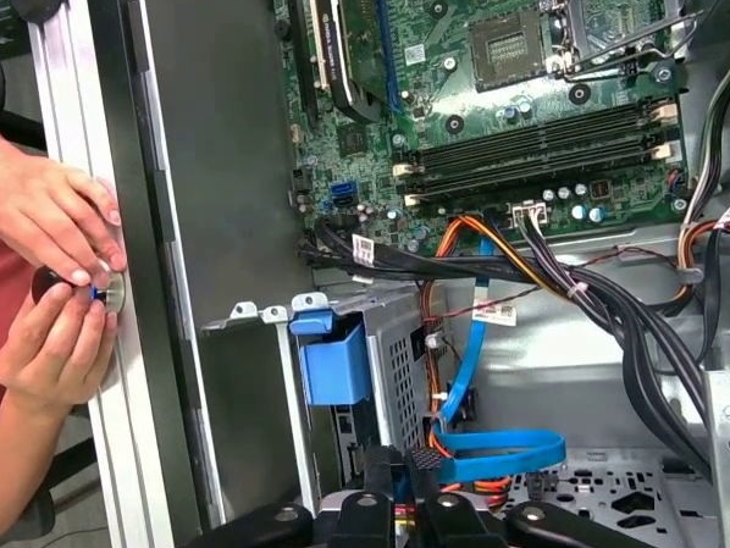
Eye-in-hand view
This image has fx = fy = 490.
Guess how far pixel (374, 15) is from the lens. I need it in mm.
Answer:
approx. 311 mm
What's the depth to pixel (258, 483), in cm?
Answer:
approx. 26.9 cm
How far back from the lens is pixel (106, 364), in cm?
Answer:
approx. 46.8 cm
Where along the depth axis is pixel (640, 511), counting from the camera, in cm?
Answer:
approx. 25.2 cm
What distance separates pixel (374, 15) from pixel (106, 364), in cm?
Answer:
approx. 39.4 cm
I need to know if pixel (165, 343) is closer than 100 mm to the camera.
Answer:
no
